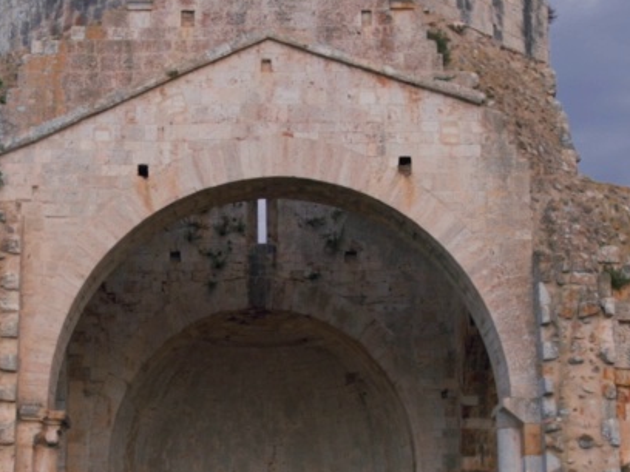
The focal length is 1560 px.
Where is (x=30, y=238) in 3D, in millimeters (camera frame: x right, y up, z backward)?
(-3720, -26, -20252)

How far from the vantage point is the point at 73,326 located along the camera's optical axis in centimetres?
2036

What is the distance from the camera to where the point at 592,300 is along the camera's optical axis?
20.0 meters

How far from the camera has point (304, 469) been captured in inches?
1054

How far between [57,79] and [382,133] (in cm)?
680

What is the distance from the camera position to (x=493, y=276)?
20430 mm

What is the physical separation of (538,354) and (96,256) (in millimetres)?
5806

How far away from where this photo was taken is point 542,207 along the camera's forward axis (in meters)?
20.6

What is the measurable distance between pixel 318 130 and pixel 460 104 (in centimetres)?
193

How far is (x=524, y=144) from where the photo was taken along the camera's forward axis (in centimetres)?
2344

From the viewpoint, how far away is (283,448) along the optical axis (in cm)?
2689

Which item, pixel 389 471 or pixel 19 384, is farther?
pixel 389 471

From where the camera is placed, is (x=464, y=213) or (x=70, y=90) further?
(x=70, y=90)

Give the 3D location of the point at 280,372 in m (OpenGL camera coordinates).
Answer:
(-0.60, -2.35, -26.84)

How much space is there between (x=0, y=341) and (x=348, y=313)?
23.6ft

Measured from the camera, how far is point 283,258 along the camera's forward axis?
25.3 meters

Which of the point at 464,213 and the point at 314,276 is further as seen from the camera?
the point at 314,276

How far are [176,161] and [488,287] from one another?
14.4ft

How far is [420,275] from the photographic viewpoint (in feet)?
83.5

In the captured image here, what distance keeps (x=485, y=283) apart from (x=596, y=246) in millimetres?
1492

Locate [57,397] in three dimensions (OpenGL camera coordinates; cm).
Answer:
(-392, -246, -2355)
